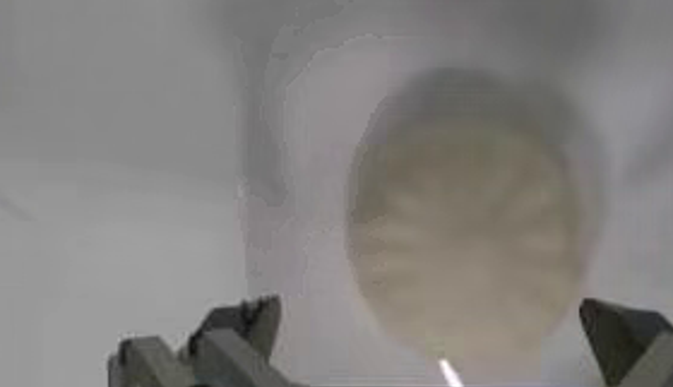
1. depth of the spot at pixel (292, 337)
The spot at pixel (292, 337) sits about 28.6cm away.
2. The spot at pixel (145, 272) is how far from the camera?
Maybe 29.8cm.
3. Between the spot at pixel (342, 155) and the spot at pixel (30, 212), how far is it?
Looks like 11.8cm.
4. Find the distance between the spot at pixel (493, 157) and the camera.
I'd estimate 27.2cm.
5. how far away is the spot at pixel (145, 272) from the spot at pixel (493, 157)
I get 13.3cm.
6. What is the distance between the camera and the spot at pixel (30, 212)?
Around 30.0cm.
7. what is distance of the spot at pixel (342, 155) to the camera
Its depth is about 27.8cm.
8. what is distance between the spot at pixel (537, 246) and the spot at pixel (292, 337)
About 9.1cm, straight-line.
